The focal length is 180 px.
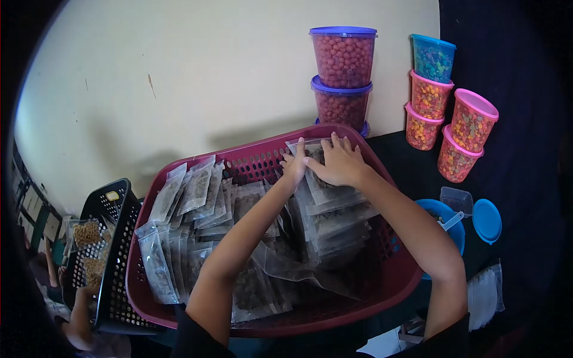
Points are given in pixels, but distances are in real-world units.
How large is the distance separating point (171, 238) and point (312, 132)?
423 mm

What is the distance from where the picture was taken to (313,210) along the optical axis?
1.006 ft

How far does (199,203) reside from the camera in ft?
1.130

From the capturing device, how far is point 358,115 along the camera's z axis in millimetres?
556

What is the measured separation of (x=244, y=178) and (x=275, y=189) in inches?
9.38

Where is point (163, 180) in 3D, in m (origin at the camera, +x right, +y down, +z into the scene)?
(-0.352, 0.021, 0.415)

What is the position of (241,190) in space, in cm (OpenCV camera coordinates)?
(-13.9, 4.8, 50.3)

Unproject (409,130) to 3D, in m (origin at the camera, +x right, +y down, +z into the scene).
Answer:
(0.568, -0.205, 0.729)

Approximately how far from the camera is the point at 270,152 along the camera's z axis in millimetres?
484

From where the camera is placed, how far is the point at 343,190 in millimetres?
315

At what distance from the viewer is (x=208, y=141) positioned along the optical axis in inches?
31.86

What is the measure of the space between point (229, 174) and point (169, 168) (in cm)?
18.1

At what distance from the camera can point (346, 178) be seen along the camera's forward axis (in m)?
0.258

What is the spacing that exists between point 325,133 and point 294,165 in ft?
0.498

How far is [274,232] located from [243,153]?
0.218 metres

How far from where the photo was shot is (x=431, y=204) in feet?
1.200

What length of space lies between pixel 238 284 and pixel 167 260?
15.6 centimetres

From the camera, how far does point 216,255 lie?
0.704ft
